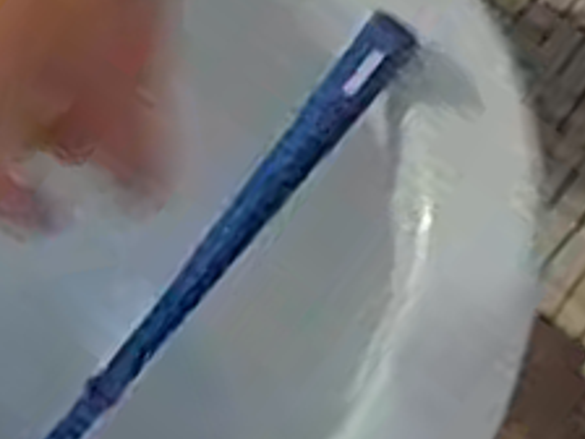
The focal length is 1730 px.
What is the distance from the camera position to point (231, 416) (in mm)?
777

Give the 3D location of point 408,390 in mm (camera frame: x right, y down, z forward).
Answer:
(41, 60, 612)

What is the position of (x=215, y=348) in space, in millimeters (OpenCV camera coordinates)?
(-35, 59, 788)

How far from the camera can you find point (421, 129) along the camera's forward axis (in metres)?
0.64

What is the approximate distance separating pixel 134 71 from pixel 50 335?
1.247 feet

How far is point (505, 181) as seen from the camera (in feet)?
2.05

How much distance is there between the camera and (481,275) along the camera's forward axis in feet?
2.03

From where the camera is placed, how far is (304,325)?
30.82 inches

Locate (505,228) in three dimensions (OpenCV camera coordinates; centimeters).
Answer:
(7.6, 0.3, 62.1)

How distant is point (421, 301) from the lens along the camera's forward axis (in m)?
0.62

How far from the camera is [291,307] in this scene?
78.6cm

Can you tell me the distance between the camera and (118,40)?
46.3cm

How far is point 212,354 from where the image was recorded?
78.8cm
